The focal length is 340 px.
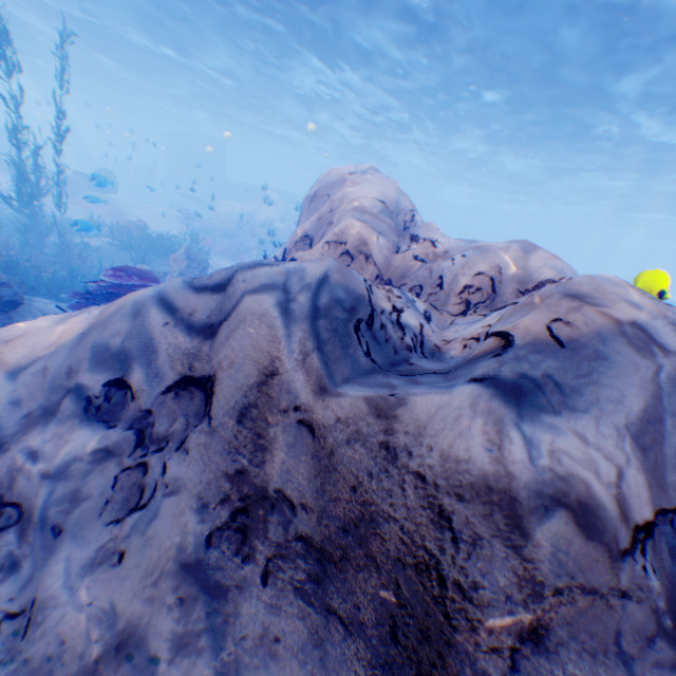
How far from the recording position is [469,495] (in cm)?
168

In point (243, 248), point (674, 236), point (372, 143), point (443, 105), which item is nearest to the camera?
point (443, 105)

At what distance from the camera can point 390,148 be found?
113ft

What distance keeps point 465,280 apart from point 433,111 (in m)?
24.4

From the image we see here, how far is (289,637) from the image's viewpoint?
216 centimetres

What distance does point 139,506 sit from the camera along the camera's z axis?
7.65 ft

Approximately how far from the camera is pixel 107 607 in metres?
1.97

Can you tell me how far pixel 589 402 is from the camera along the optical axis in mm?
1897

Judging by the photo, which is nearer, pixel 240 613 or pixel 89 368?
pixel 240 613

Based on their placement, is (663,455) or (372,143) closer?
(663,455)

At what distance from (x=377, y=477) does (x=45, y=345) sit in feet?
11.3

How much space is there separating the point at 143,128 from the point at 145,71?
38.5 meters

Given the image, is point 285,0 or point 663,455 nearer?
point 663,455

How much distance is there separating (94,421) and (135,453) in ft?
2.05

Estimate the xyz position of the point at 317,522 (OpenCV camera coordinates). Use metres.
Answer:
(-0.14, 1.23, 2.25)

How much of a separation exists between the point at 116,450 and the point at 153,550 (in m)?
0.96

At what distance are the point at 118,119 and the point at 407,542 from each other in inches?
2988

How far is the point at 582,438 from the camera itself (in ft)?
5.81

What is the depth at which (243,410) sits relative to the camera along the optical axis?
239 cm

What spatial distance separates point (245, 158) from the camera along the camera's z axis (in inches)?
2665

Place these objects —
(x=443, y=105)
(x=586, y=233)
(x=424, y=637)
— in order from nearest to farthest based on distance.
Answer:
(x=424, y=637), (x=443, y=105), (x=586, y=233)

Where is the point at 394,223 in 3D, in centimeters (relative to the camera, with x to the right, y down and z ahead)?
(102, -207, 609)

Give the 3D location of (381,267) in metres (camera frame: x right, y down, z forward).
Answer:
(0.67, -1.08, 5.18)
